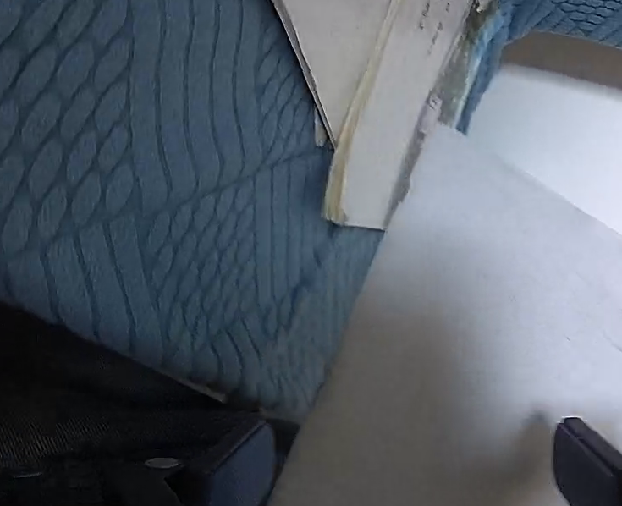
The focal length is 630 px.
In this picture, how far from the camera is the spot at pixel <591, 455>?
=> 4.5 in from the camera.
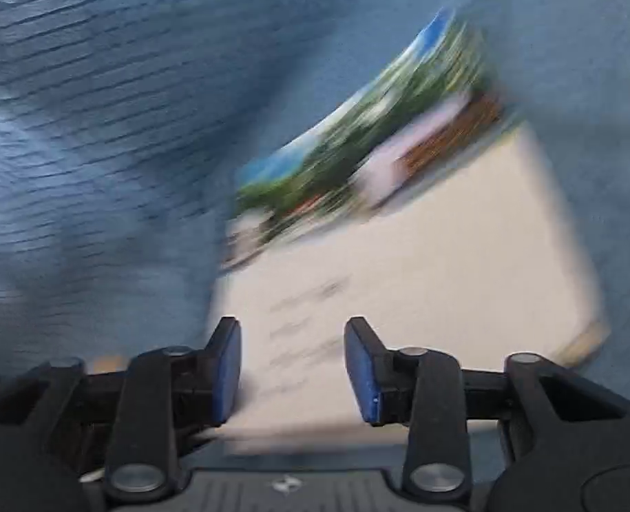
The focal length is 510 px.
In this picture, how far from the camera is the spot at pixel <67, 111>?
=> 12.3 in from the camera.
